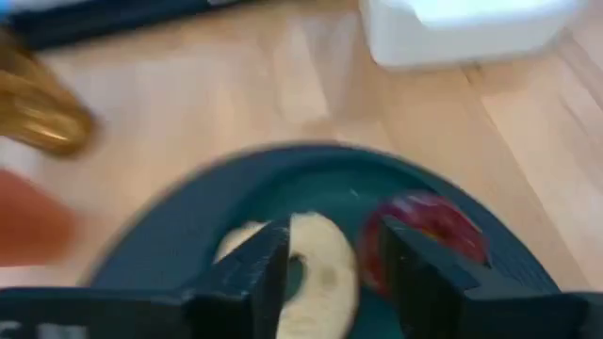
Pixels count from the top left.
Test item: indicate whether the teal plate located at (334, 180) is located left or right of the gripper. right
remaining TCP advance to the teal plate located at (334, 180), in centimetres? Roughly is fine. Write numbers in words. fourteen centimetres
